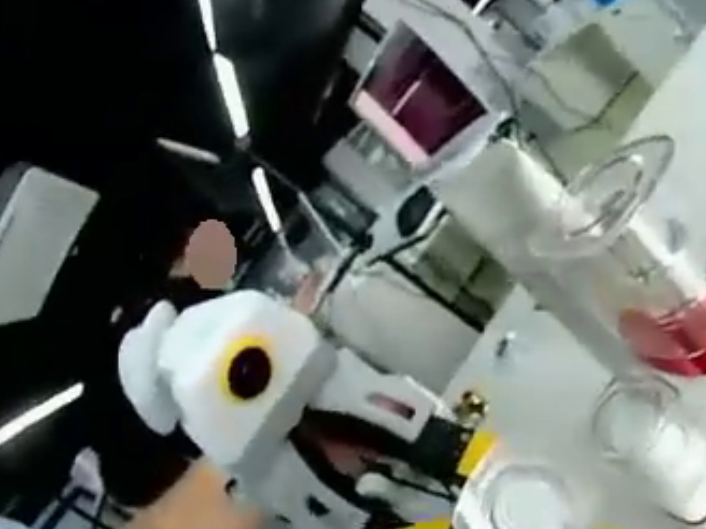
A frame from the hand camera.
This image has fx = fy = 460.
1. Quick sanity check: pixel (246,26) more than 1600 millimetres out from the camera?
no
2. How much further away from here is pixel (565,138) than pixel (190,1), in millimeters?
1393 millimetres
3. What's the distance between pixel (196,181) and pixel (246,26), in millimeters?
577 millimetres
4. For this image, determine the depth of pixel (603,418). Answer in millimeters.
103 millimetres
